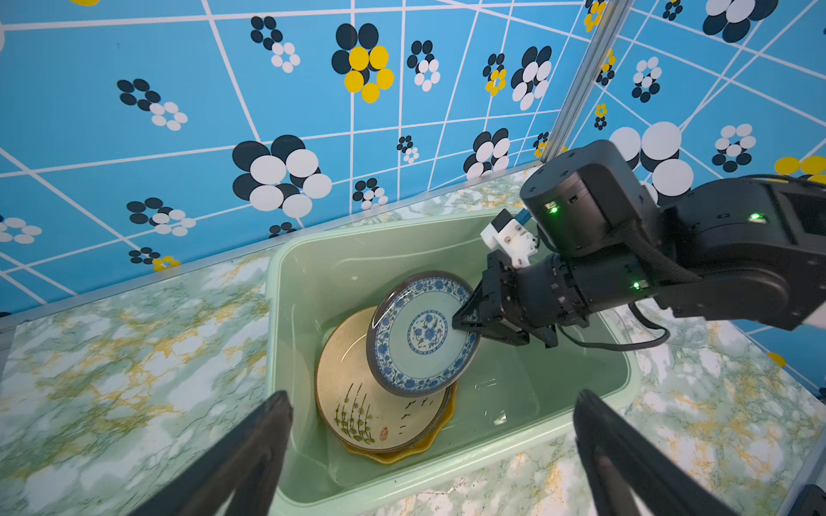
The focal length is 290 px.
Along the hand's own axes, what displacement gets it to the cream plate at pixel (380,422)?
left 61 mm / down 277 mm / forward 174 mm

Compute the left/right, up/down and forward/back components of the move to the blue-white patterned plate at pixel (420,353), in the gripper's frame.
left 8 mm / down 188 mm / forward 198 mm

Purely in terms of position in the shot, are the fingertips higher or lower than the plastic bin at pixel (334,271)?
lower

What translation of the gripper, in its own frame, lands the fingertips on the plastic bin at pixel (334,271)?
left 124 mm / down 118 mm / forward 266 mm

